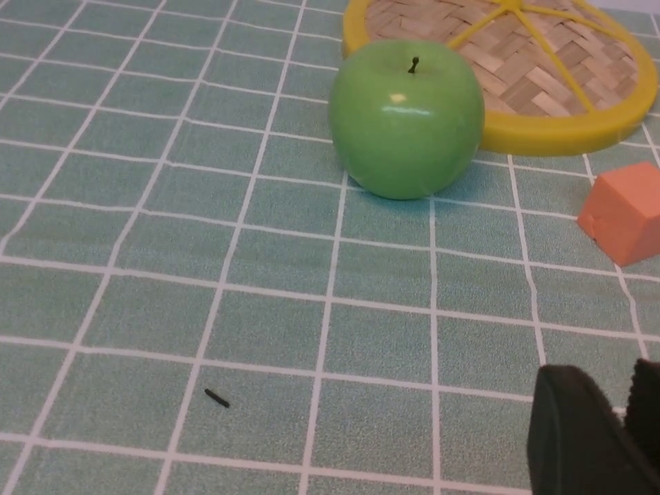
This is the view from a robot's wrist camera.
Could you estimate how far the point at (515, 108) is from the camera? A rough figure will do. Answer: 36 cm
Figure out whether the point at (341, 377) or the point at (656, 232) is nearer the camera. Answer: the point at (341, 377)
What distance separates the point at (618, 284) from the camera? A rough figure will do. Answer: 30 cm
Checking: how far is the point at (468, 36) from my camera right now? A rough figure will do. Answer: 39 cm
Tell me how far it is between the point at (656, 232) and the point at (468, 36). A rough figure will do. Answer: 17 cm
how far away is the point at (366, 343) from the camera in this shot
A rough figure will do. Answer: 26 cm
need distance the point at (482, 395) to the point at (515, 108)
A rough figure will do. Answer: 19 cm
